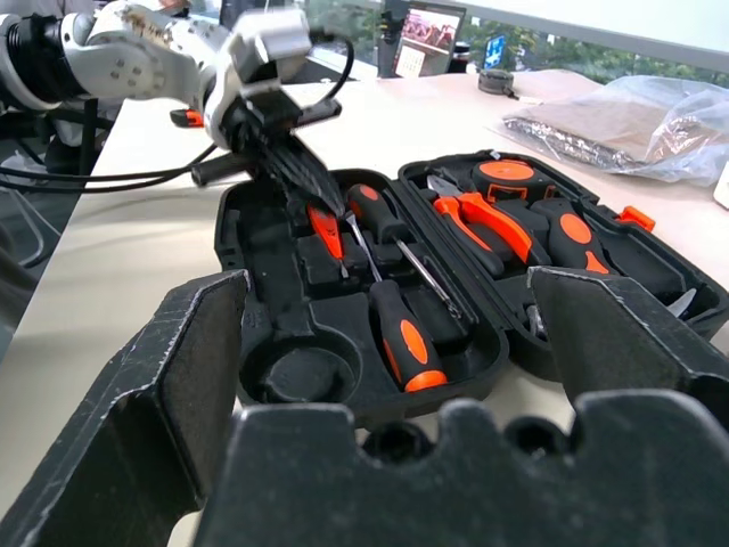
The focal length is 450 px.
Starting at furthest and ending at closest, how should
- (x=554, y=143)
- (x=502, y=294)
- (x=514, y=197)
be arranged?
1. (x=554, y=143)
2. (x=514, y=197)
3. (x=502, y=294)

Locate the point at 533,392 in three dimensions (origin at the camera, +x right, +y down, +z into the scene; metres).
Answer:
(0.092, 0.066, 0.236)

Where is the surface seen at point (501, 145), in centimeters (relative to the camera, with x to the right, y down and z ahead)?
(16.9, -14.5, 53.5)

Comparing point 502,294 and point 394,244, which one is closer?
point 502,294

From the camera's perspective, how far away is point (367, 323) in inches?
9.71

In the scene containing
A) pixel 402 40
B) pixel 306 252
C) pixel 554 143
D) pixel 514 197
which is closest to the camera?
pixel 306 252

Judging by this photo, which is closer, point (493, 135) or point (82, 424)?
point (82, 424)

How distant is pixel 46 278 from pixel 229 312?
0.300 meters

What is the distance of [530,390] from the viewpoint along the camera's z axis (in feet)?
0.778

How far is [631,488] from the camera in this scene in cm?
4.1

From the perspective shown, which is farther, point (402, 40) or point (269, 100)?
point (402, 40)

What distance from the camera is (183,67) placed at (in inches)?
13.64

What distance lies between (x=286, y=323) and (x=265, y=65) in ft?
0.553

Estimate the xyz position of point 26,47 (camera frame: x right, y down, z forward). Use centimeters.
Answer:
(-23.8, -15.7, 32.2)

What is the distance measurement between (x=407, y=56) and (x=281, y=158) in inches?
37.80

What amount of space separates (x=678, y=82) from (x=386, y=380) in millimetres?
559

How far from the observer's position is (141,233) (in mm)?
356

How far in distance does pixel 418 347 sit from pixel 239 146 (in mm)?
212

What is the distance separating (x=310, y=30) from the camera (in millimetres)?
285

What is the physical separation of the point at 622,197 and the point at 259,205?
33.5cm

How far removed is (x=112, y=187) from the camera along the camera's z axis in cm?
40.2

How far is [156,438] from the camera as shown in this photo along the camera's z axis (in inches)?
2.36

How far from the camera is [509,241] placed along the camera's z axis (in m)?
0.319
